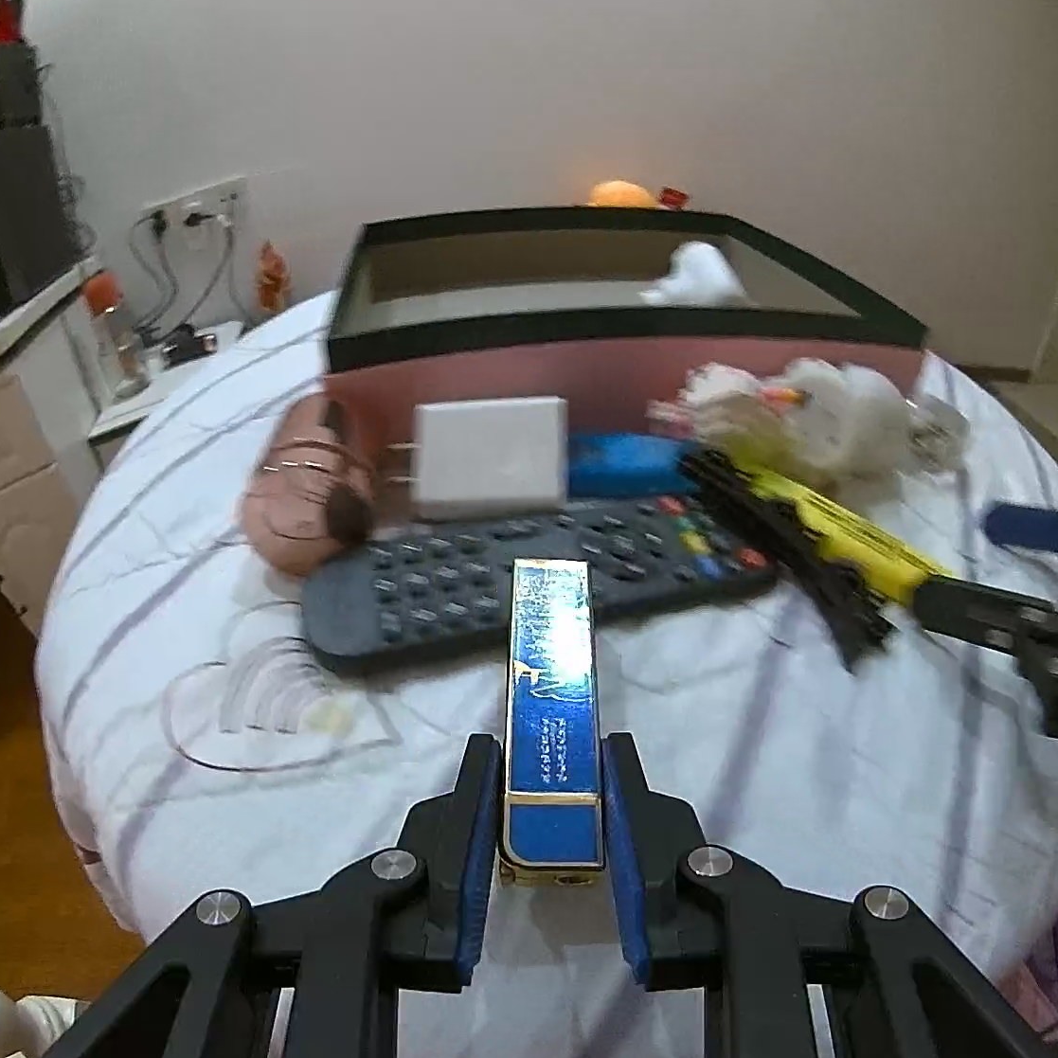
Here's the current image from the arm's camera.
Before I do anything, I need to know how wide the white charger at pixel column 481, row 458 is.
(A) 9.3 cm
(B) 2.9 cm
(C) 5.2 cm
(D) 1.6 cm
C
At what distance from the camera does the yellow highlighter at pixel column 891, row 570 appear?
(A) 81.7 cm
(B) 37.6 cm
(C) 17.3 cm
C
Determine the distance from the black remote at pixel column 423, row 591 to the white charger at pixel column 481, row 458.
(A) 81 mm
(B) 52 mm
B
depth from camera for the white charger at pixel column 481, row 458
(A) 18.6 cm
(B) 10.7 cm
A
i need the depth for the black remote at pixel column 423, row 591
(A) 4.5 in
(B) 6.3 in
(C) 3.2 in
B
